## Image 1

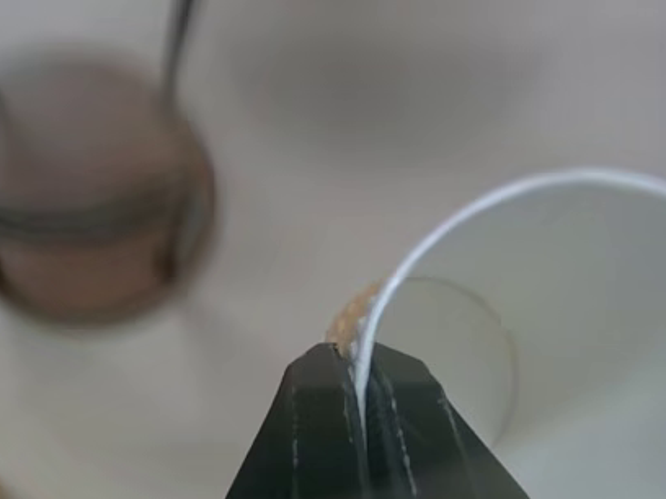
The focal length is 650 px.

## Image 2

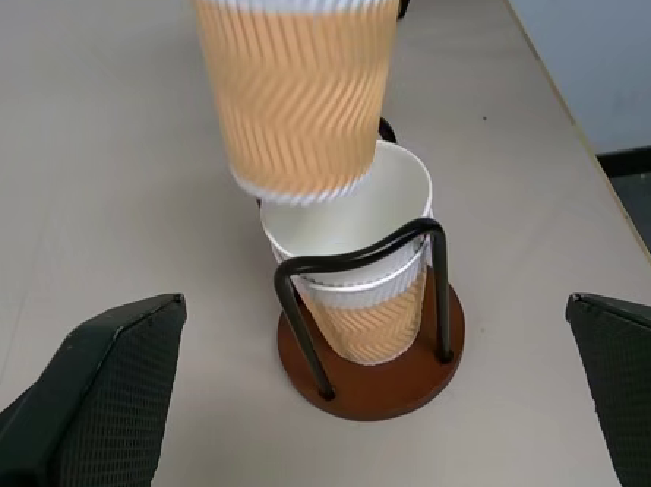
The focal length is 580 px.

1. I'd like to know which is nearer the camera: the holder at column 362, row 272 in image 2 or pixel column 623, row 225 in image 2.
holder at column 362, row 272 in image 2
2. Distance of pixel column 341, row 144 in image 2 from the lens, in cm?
19.0
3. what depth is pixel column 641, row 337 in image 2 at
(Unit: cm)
8.2
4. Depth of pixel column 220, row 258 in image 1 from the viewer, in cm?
26.6
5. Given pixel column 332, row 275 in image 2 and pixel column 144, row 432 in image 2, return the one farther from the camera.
pixel column 332, row 275 in image 2
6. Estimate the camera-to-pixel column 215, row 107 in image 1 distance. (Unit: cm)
27.4
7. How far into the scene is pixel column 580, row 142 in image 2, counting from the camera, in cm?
39.1
